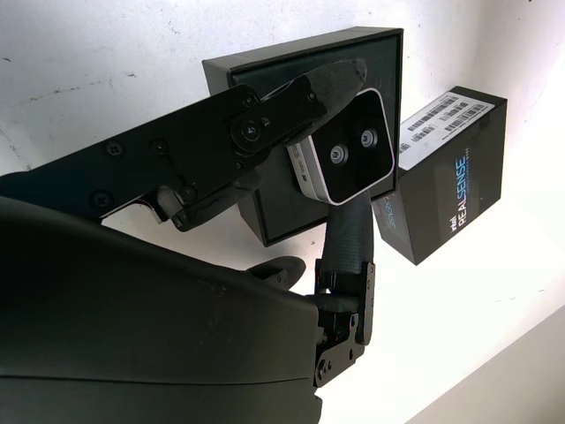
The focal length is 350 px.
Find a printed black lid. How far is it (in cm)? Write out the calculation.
Position in the image: (446, 172)
Opposite edges: (414, 263), (476, 91)
Span in the image = √((476 - 414)² + (263 - 91)²) = 183 px
Actual span ≈ 12.6 cm
Distance = focal length · actual span / span in the image = 350 · 12.6 / 183 = 24.1 cm
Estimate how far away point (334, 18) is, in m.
0.179
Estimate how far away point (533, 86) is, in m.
0.294
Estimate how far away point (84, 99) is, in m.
0.145
